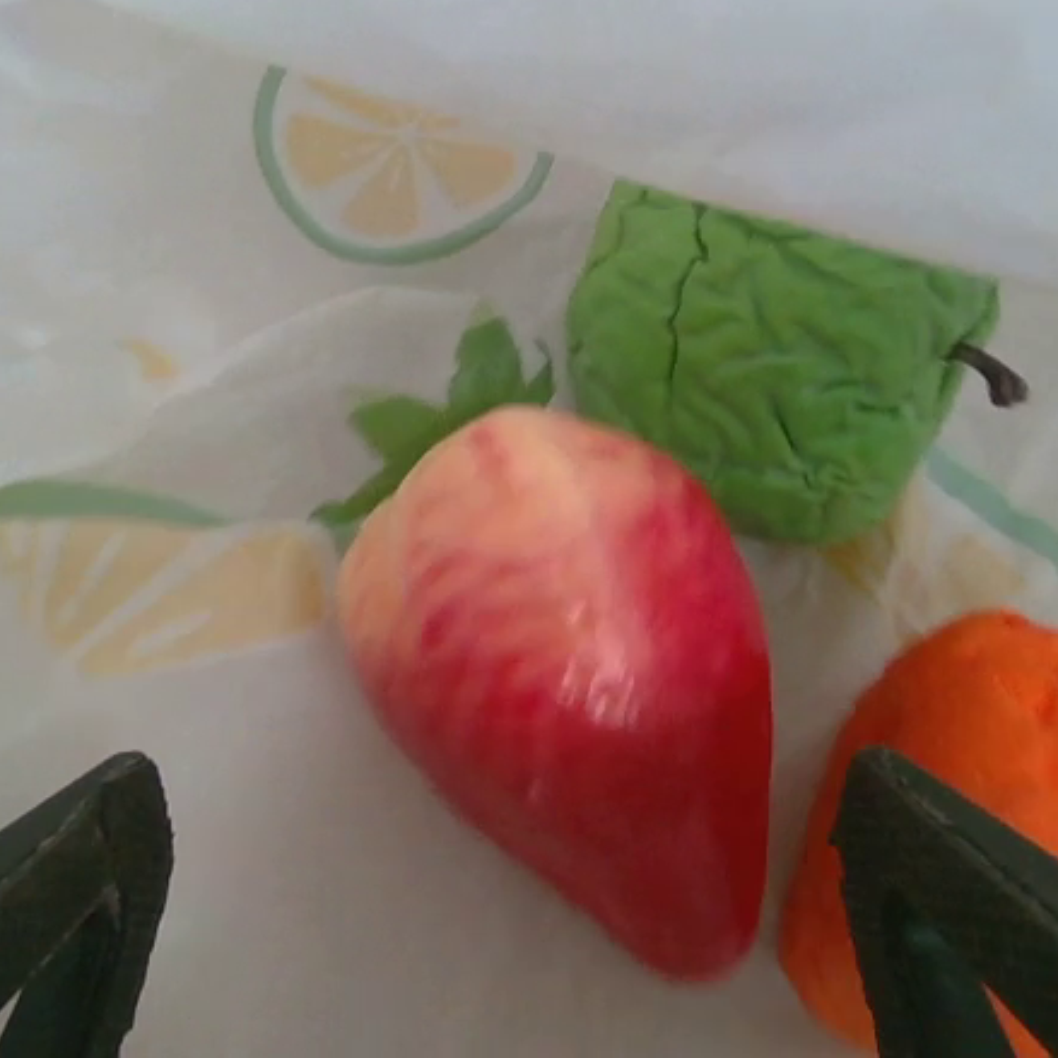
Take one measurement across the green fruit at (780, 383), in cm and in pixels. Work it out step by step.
Physical size ≈ 5.6 cm
Endpoints: (568, 326), (940, 426)
Size in pixels = √((940 − 568)² + (426 − 326)²) = 385 px
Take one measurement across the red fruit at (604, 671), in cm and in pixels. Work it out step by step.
Physical size ≈ 6.3 cm
Endpoints: (401, 485), (767, 820)
Size in pixels = √((767 − 401)² + (820 − 485)²) = 496 px
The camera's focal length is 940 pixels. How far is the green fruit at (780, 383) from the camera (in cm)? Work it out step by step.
Distance from the camera = focal length × physical size ÷ size in pixels = 940 × 5.6 ÷ 385 = 13.7 cm
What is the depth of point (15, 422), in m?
0.17
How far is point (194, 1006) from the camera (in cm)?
12.8
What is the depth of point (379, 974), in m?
0.13
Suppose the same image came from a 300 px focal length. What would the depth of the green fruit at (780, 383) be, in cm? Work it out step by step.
Distance from the camera = focal length × physical size ÷ size in pixels = 300 × 5.6 ÷ 385 = 4.4 cm
